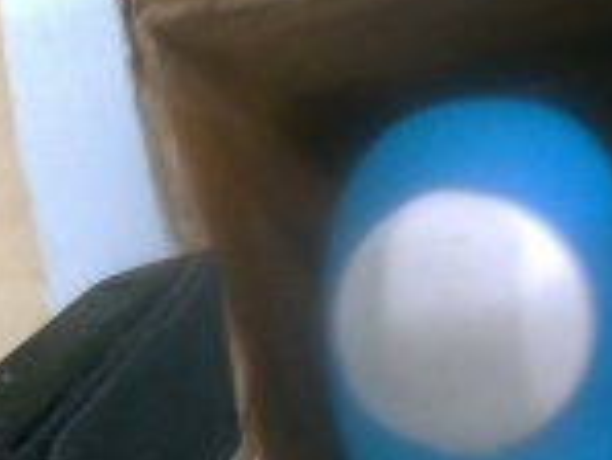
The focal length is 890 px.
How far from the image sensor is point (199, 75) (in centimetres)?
16.6

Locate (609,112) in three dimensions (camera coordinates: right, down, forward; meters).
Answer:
(0.096, -0.038, 0.274)

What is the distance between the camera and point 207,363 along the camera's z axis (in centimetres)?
9.7

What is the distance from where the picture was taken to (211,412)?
0.319 ft

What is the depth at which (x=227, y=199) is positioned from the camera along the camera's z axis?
0.167m

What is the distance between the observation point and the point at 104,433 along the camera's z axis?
77 millimetres

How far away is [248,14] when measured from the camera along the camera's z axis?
0.506 feet

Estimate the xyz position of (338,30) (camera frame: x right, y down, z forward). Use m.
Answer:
(0.007, -0.037, 0.171)

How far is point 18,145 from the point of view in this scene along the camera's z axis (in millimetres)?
360

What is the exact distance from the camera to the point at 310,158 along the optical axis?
0.694ft

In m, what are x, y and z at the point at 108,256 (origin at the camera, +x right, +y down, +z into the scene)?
(-0.069, 0.010, 0.347)

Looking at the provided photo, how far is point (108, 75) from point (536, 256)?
26.1 cm

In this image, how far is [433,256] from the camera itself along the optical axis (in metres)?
0.116
